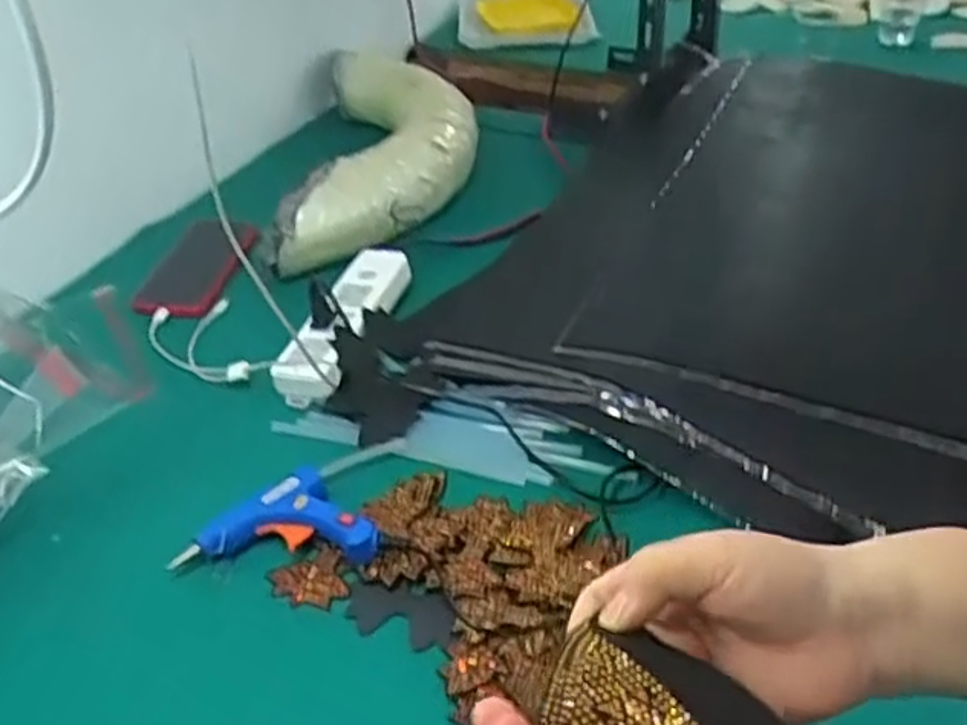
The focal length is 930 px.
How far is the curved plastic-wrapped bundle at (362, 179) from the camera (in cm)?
102.1
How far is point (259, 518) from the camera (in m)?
0.657
